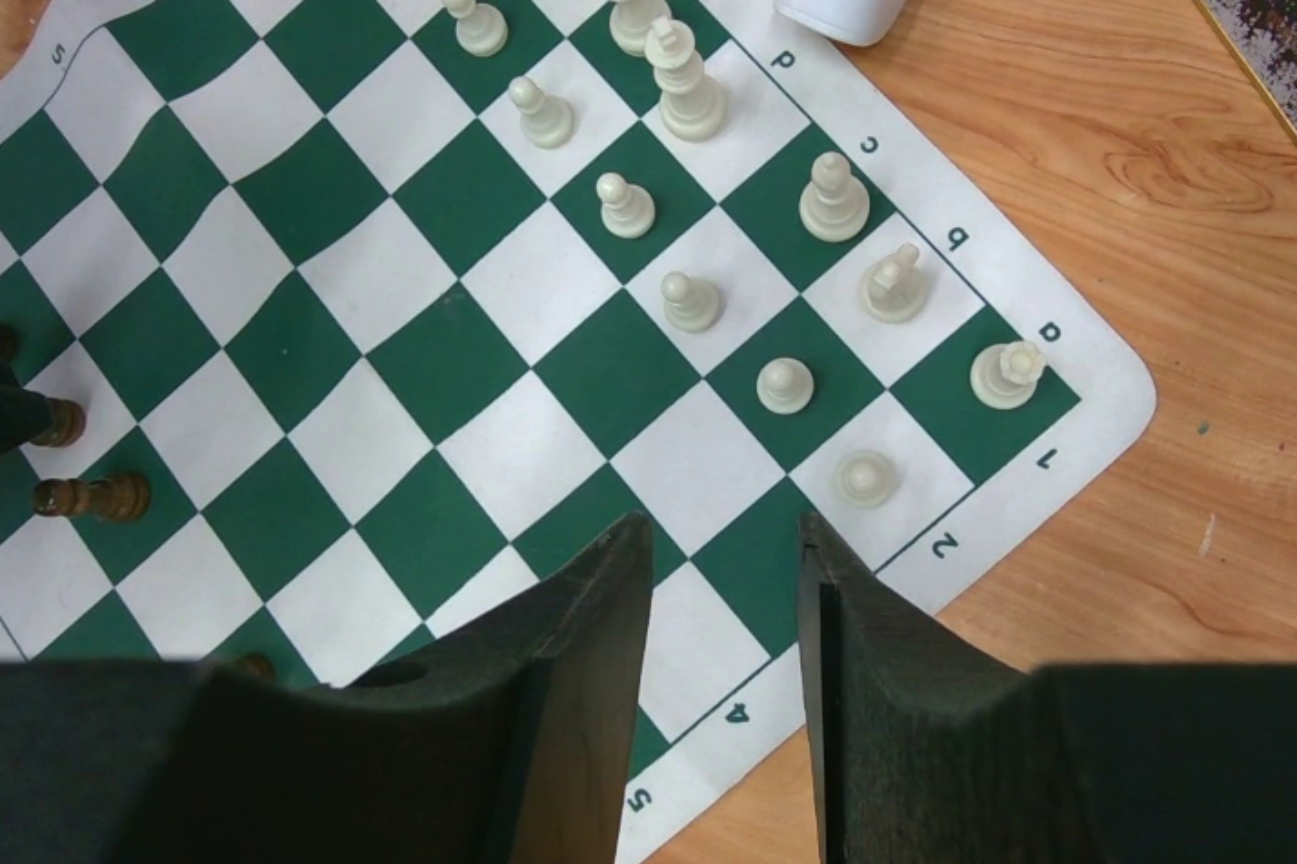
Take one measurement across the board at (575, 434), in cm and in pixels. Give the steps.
Real span ≈ 32.3 cm
Edge pixels: (86, 434), (1139, 434)
Apparent span = 1139 - 86 = 1053 px
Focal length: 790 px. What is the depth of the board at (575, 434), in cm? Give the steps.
Distance from the camera = focal length * real span / apparent span = 790 * 32.3 / 1053 = 24.2 cm
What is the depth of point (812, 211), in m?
0.220
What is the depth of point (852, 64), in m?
0.232
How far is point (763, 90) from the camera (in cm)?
23.3
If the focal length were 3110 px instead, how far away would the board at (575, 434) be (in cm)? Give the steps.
Distance from the camera = focal length * real span / apparent span = 3110 * 32.3 / 1053 = 95.4 cm
